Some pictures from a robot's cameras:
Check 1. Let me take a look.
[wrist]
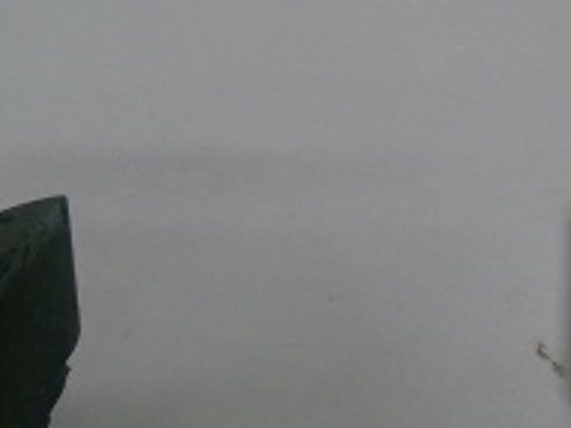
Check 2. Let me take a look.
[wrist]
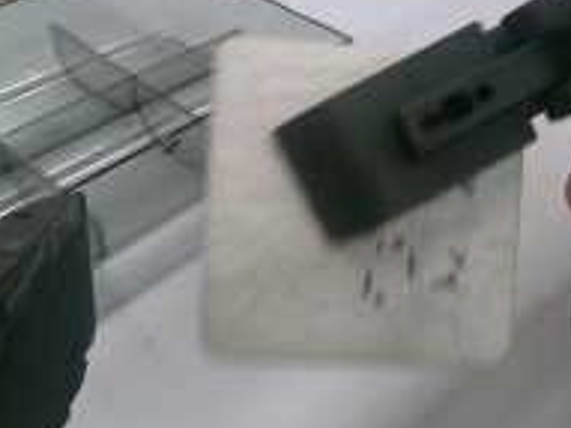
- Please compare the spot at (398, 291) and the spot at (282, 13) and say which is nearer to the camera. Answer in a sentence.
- It's the spot at (398, 291).
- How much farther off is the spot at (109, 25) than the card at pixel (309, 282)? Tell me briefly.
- Around 20.0 centimetres, I think.
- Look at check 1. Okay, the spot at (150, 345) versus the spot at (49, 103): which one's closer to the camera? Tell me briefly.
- Closer: the spot at (150, 345)
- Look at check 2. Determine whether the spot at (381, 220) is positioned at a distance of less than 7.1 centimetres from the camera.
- No
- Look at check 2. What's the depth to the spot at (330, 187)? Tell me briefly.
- 10.7 centimetres from the camera.
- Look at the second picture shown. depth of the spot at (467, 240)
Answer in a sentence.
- It's 11.3 centimetres away.
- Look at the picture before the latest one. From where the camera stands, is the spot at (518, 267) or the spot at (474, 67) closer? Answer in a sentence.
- The closer one is the spot at (518, 267).
